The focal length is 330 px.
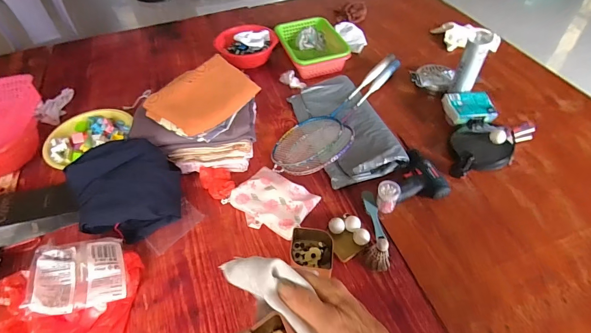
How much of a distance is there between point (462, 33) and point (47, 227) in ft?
5.049

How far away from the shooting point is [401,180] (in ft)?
2.996

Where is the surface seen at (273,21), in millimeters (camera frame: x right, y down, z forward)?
(-104, -672, 1551)

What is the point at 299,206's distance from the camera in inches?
33.46

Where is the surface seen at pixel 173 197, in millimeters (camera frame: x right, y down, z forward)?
(-303, 76, 827)

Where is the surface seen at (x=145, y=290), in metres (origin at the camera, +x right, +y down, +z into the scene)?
(-0.341, 0.280, 0.755)

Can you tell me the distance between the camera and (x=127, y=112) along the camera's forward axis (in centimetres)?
114.0

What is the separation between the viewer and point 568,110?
1.056 meters

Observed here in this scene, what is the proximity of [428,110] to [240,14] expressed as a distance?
3.542 ft

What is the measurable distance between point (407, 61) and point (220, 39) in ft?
2.458

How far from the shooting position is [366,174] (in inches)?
36.44

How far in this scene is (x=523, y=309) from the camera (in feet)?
2.320

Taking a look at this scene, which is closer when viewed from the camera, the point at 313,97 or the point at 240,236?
the point at 240,236

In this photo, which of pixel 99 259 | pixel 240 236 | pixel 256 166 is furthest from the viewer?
pixel 256 166

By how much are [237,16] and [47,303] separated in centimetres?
146.1

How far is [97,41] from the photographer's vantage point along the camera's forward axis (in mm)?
1487

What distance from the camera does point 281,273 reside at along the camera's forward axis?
297 millimetres

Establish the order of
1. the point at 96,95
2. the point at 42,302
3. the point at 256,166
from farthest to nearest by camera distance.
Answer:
the point at 96,95, the point at 256,166, the point at 42,302

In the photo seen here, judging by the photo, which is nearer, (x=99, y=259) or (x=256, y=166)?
(x=99, y=259)

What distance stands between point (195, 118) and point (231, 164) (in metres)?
0.168

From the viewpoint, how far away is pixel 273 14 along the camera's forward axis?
1.586 metres

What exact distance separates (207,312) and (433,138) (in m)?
0.803

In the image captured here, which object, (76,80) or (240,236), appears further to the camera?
(76,80)
